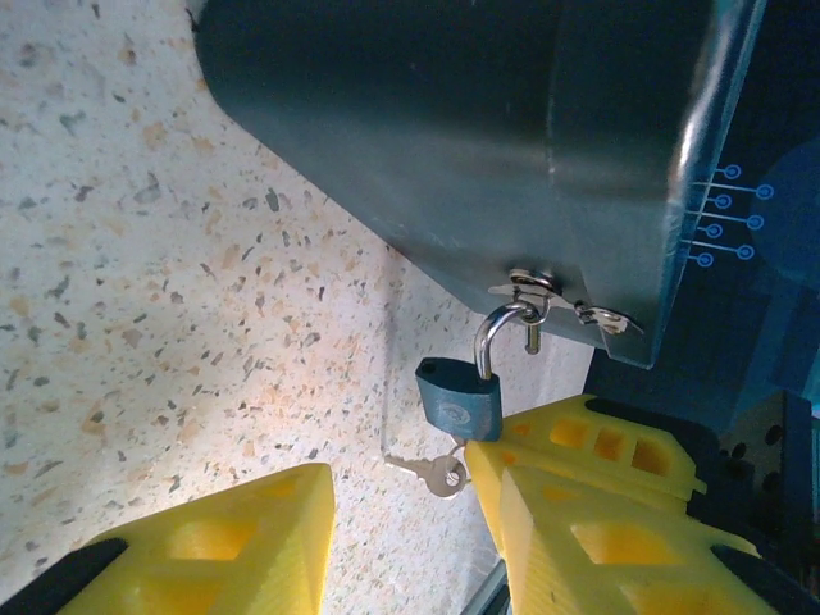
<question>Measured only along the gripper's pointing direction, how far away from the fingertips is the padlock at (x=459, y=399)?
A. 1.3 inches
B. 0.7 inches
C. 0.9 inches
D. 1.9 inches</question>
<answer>D.</answer>
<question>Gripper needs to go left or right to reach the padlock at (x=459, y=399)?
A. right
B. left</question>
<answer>A.</answer>
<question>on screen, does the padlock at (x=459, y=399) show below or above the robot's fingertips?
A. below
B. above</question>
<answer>B.</answer>
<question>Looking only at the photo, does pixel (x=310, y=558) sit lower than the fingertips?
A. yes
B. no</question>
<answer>A.</answer>
